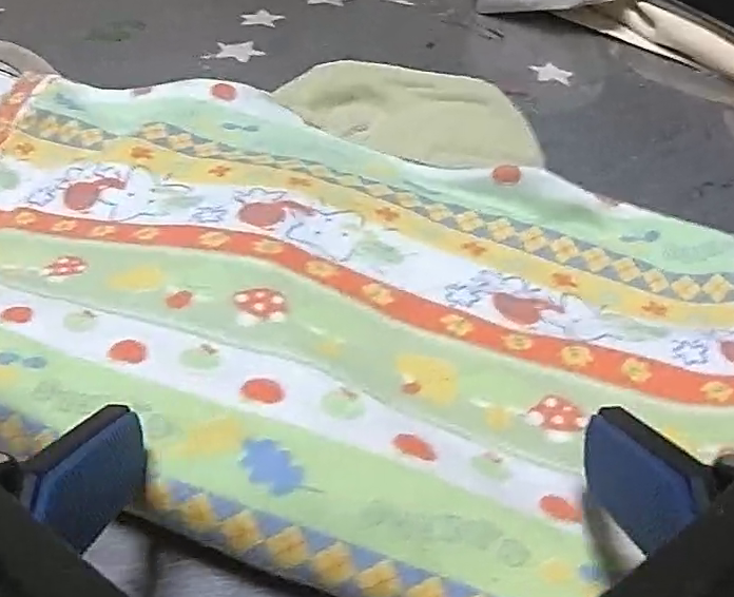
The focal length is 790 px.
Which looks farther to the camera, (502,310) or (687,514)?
(502,310)

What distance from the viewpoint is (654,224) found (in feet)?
0.793

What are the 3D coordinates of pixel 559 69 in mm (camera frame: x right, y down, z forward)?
(97, -113, 372)

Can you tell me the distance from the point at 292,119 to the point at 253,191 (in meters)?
0.052

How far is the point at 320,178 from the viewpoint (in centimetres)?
24.3

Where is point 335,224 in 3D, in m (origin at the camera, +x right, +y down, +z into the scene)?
(-0.009, -0.021, 0.225)

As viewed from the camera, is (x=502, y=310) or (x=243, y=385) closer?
(x=243, y=385)

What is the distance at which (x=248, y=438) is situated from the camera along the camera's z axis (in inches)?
6.41

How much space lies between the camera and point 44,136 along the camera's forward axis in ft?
0.871

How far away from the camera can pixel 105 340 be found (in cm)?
18.4

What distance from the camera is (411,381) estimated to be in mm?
187

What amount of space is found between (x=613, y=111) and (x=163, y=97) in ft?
0.660

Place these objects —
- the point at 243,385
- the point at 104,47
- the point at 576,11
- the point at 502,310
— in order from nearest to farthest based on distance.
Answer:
the point at 243,385 → the point at 502,310 → the point at 104,47 → the point at 576,11

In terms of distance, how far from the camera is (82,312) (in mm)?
193

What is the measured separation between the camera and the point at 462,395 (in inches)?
7.33

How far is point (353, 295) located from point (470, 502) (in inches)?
2.65

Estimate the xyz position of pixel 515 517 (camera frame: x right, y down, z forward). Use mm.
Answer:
(30, 46, 157)

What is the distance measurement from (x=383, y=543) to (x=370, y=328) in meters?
0.061

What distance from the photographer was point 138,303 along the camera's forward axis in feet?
0.643

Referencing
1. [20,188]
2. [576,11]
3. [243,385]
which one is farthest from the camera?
[576,11]

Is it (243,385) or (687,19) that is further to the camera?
(687,19)

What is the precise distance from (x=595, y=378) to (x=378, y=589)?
0.256 ft

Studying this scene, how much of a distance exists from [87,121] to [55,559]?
0.229 metres
